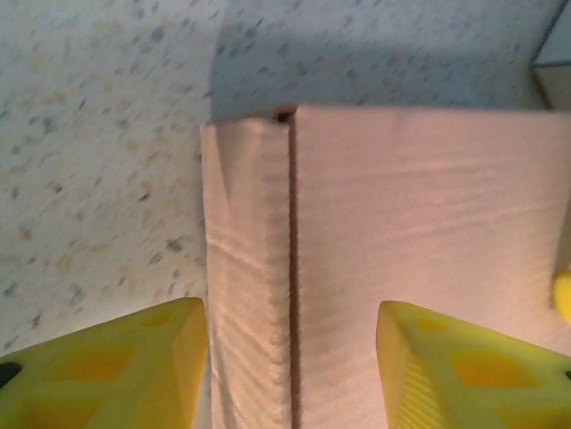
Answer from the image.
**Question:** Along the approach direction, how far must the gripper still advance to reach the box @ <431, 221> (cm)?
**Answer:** 3.5

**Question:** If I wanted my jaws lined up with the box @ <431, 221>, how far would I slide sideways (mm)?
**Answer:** right 39

